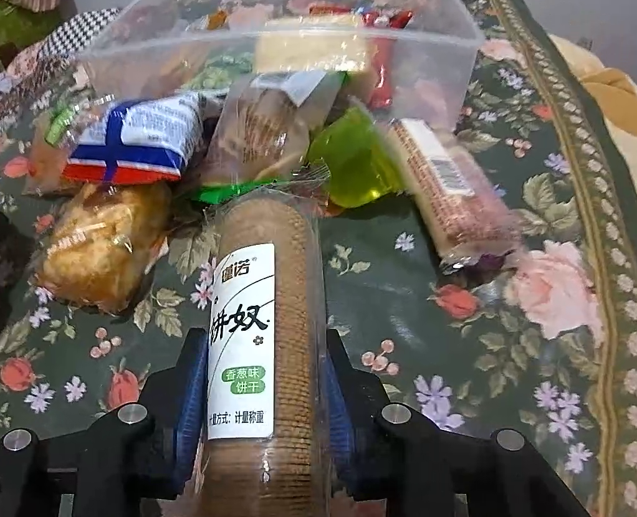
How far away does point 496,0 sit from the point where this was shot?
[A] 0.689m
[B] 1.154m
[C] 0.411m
C
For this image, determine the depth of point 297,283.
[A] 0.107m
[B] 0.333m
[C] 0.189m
A
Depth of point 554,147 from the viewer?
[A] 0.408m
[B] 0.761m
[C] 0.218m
C
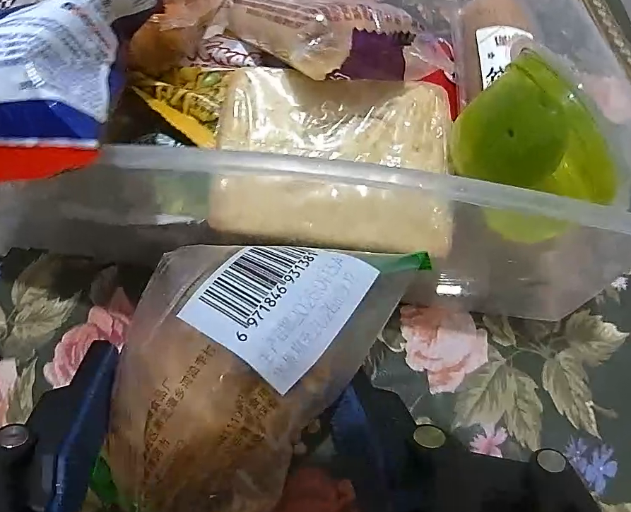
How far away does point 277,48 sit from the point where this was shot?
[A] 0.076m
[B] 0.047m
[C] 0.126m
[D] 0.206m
C
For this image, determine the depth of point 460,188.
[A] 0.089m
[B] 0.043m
A
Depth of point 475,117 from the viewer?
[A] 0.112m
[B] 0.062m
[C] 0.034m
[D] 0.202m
A
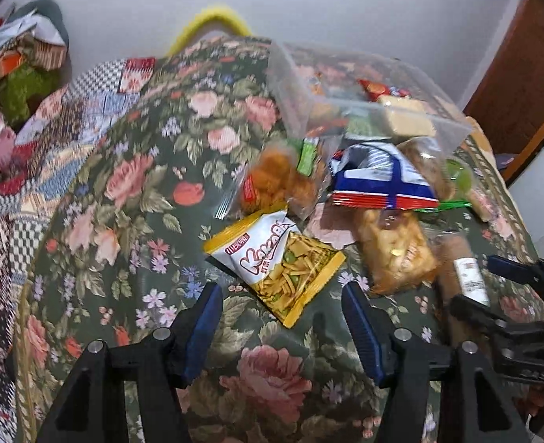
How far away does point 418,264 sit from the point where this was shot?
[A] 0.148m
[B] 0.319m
A
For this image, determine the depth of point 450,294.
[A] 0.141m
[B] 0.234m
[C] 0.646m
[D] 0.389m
A
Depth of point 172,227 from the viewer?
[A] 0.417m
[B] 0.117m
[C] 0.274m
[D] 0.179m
D
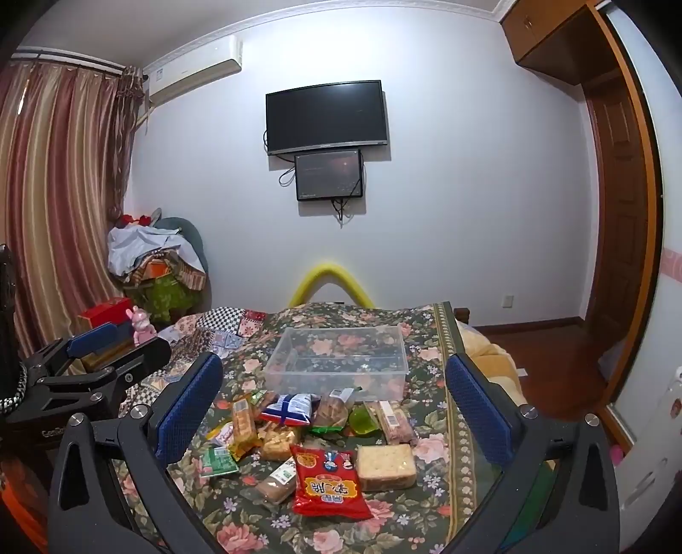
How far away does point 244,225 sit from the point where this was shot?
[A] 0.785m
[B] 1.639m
B
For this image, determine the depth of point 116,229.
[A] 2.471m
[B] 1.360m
B
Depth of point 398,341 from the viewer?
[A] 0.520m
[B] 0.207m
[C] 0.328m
A
